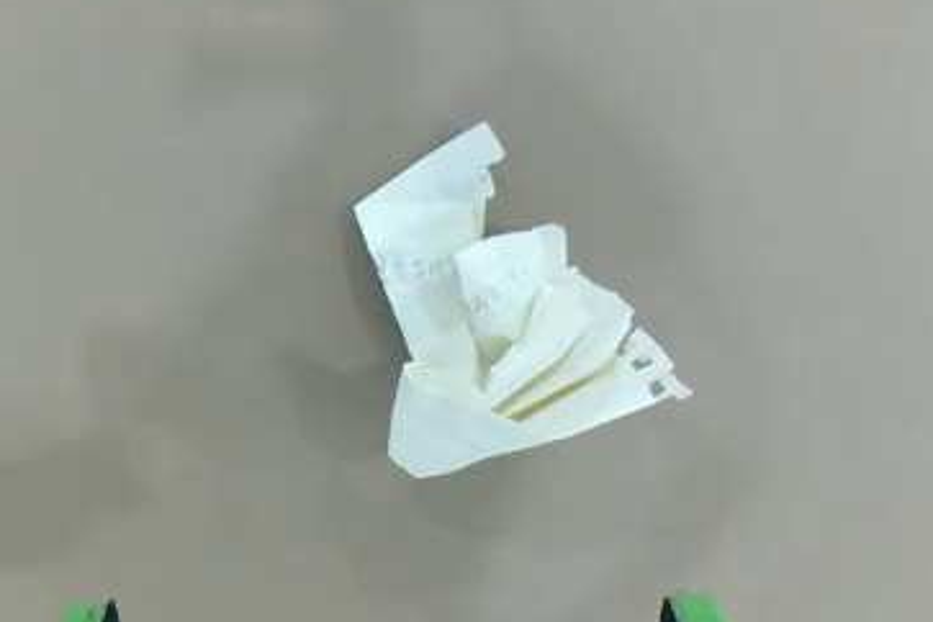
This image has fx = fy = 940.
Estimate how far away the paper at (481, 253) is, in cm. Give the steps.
Real span ~ 7.8 cm
Edge pixels: (445, 148), (545, 440)
Span in pixels = sqrt((545 - 445)**2 + (440 - 148)**2) = 309 px
Depth = focal length * real span / span in pixels = 940 * 7.8 / 309 = 23.7 cm
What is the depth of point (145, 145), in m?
0.234
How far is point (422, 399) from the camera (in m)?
0.237
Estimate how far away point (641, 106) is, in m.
0.238
